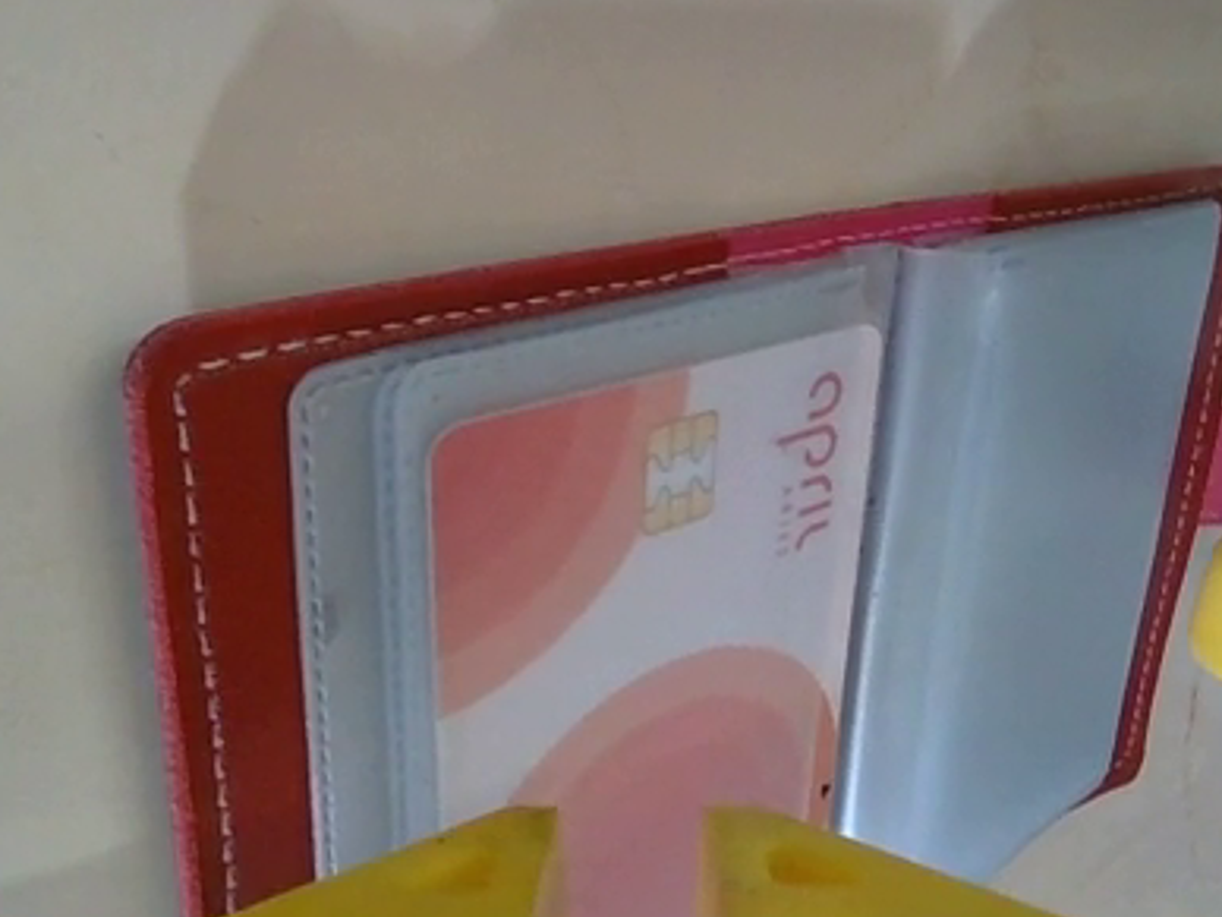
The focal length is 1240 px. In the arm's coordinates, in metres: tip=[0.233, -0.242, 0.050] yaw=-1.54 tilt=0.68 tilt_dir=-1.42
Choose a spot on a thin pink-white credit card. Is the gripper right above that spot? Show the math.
Thin pink-white credit card: pixel (640, 603)
Where the gripper would land: (467, 727)
Offset right in the image ≈ 0.019 m
Offset up in the image ≈ 0.006 m
Image right, in the arm's axes = (cos(yaw), sin(yaw)) = (cos(-1.54), sin(-1.54)) = (0.031, -1.000)
Image up, in the arm's axes = (-sin(yaw), cos(yaw)) = (1.000, 0.031)
Move = offset right × image right + offset up × image up = 0.019 × (0.031, -1.000) + 0.006 × (1.000, 0.031) = (0.007, -0.019) m
Target = tip + move = (0.233, -0.242) + (0.007, -0.019) = (0.240, -0.261) m
Length of the move = √(0.007² + (-0.019)²) = 0.02025 m
Lined up (within 0.02 m)? 0.02025 ≥ 0.02, so no
